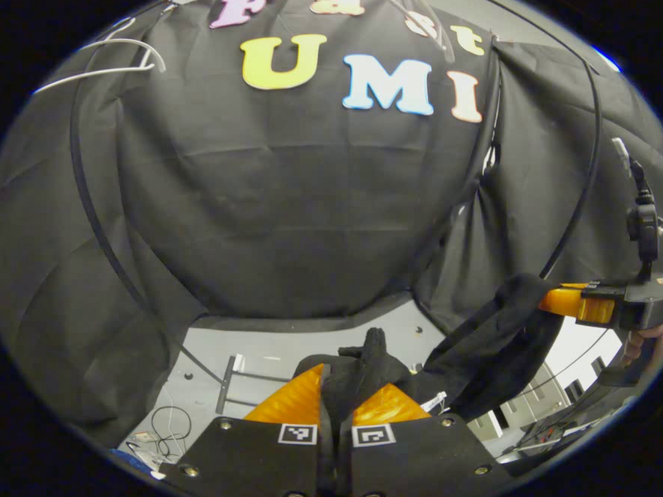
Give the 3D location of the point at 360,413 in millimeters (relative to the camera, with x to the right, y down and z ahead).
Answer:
(12, 79, 78)

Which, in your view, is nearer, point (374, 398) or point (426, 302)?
point (374, 398)

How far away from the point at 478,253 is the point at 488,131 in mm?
567

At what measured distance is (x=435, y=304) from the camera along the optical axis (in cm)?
101.9

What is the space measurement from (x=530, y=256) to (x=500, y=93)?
0.81 metres

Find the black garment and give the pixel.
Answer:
[487,348]

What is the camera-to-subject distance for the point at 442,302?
1.02 meters

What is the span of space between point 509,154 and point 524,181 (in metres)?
0.15

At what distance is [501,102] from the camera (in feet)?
1.95

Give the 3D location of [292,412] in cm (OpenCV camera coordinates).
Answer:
(-1.7, 7.8, 7.8)

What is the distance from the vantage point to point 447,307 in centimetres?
102.2

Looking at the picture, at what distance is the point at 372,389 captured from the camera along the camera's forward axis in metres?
0.10

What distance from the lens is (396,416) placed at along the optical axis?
0.07 m

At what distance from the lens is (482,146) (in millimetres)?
693

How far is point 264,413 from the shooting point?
75 millimetres

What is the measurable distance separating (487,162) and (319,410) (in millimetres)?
1028

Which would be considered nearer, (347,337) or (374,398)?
(374,398)
